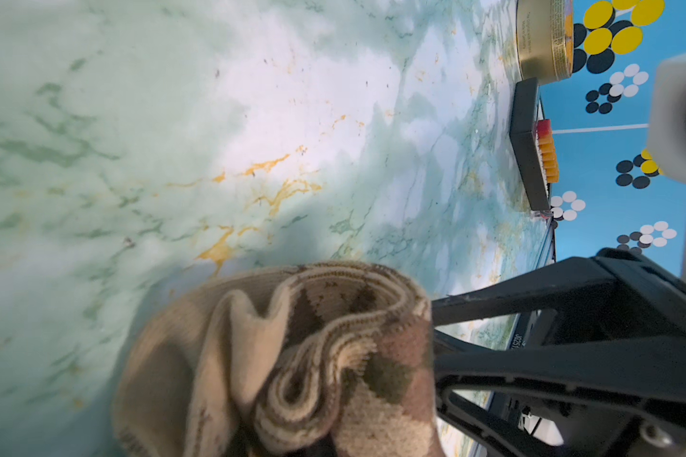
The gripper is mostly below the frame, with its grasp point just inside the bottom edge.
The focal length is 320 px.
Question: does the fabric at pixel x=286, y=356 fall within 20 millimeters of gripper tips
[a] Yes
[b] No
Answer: [b] No

